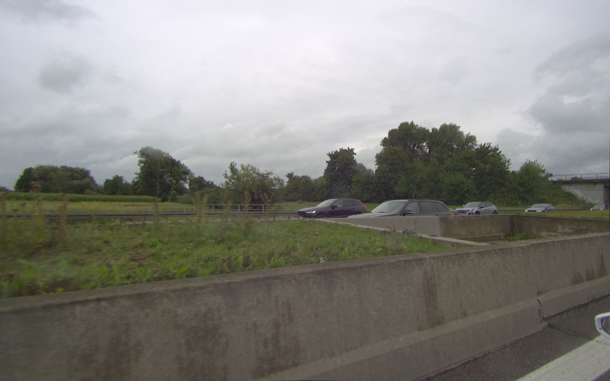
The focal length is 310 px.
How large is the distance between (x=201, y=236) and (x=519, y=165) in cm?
8068

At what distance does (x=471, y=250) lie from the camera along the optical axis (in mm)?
3349

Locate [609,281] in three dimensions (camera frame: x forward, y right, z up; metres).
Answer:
(4.90, 4.73, -1.33)

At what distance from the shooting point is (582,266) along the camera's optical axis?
4539 millimetres

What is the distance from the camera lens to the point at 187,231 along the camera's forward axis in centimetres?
407

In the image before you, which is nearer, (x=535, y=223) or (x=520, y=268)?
(x=520, y=268)

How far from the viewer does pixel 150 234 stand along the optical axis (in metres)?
3.85

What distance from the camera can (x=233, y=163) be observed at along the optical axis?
1974 inches

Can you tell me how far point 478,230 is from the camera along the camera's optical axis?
10.0 metres

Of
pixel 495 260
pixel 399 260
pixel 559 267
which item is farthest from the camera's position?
pixel 559 267

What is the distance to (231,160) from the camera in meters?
50.9

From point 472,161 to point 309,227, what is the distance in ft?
270

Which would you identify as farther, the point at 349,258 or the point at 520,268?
the point at 520,268

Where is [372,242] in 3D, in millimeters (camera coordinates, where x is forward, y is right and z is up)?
(3786, 791, -575)

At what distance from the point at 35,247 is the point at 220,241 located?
1.71 m

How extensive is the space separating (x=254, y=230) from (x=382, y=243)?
1.82 m

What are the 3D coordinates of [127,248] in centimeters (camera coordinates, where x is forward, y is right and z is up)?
(322, -186, -55)

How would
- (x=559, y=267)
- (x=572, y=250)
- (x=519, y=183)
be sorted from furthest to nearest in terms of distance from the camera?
(x=519, y=183) > (x=572, y=250) > (x=559, y=267)

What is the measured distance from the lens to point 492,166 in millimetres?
71503

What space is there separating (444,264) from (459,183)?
77118 mm

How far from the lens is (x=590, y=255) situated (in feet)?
15.6

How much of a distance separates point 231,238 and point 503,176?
261 ft

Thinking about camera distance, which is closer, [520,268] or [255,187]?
[520,268]
